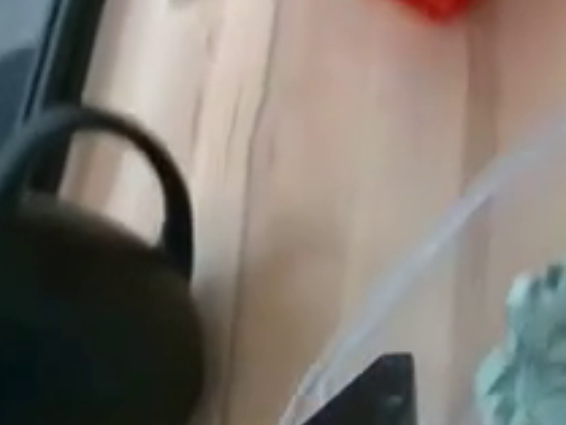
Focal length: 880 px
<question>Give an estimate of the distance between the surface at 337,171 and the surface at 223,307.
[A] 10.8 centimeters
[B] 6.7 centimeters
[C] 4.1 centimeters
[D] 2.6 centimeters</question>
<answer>[B]</answer>
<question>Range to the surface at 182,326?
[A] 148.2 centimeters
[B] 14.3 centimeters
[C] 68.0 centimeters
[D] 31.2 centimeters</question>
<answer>[D]</answer>
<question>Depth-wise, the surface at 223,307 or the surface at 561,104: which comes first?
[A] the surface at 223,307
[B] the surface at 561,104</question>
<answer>[B]</answer>
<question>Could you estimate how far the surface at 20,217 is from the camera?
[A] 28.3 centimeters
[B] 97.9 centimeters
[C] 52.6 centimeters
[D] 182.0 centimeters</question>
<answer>[A]</answer>
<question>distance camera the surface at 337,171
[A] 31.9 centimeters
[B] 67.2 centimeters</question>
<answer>[A]</answer>
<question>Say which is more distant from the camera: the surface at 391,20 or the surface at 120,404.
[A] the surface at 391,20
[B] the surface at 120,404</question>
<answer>[A]</answer>
